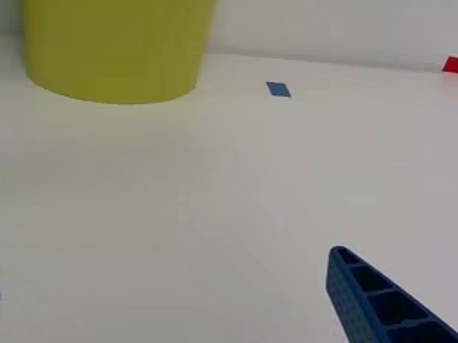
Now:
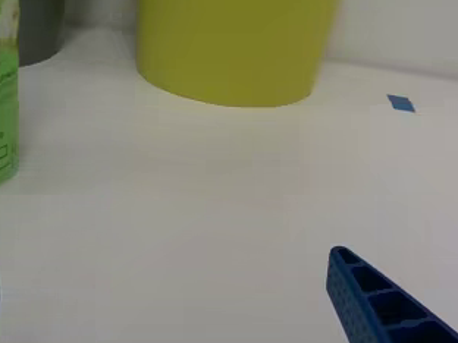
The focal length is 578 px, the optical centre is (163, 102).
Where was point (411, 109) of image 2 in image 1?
[288, 94]
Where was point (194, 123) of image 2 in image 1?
[88, 125]
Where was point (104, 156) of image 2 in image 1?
[2, 166]
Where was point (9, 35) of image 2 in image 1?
out of view
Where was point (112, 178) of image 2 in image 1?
[11, 187]
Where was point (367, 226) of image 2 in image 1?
[256, 209]
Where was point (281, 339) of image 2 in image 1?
[187, 325]
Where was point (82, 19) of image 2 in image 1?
out of view
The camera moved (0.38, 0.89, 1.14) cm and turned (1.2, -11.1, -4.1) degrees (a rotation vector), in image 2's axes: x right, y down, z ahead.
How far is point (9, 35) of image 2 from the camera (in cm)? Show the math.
Same point in image 1: out of view, so can't triangulate
Depth: about 28.4 cm
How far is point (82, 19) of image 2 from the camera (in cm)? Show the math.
Same point in image 1: out of view, so can't triangulate
Depth: about 63.1 cm
